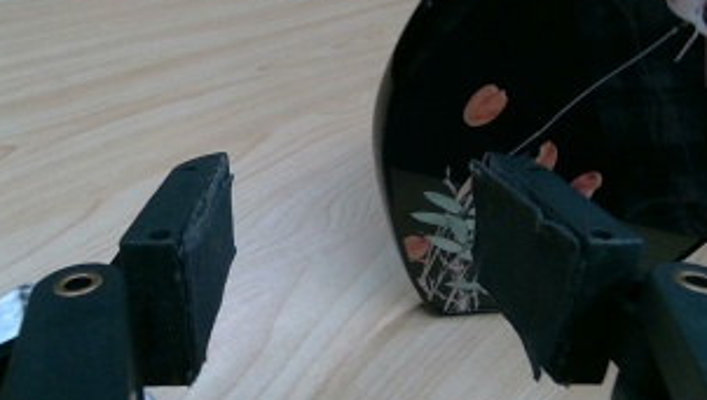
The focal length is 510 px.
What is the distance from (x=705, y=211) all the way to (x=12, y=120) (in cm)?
36.0

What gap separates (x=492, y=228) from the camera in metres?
0.10

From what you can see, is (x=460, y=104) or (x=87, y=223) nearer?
(x=460, y=104)

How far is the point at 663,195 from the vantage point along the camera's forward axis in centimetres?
22.7

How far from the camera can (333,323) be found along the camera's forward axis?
239 millimetres

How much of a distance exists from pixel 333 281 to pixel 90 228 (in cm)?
12.4

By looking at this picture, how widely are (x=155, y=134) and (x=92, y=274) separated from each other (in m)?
0.25

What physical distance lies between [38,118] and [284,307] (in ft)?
0.62

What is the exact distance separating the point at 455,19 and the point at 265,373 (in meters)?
0.16

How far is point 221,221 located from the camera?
95mm

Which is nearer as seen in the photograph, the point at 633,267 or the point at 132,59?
the point at 633,267

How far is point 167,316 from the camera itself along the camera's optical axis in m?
0.08

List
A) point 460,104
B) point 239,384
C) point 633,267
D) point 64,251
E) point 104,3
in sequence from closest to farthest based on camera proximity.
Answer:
point 633,267 → point 460,104 → point 239,384 → point 64,251 → point 104,3

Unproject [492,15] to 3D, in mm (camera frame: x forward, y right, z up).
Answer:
(169, 45, 60)

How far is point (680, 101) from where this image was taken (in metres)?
0.20

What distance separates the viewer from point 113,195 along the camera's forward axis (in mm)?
261

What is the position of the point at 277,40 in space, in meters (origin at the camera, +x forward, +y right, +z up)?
(0.409, -0.062, 0.128)

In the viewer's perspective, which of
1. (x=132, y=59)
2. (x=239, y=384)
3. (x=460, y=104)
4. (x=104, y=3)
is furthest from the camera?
(x=104, y=3)

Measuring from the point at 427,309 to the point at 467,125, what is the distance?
0.350 ft

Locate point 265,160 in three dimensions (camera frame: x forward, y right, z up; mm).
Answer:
(307, -54, 24)

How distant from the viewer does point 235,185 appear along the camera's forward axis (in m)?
0.29

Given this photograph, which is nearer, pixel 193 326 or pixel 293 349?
pixel 193 326

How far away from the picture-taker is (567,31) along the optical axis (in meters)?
0.18
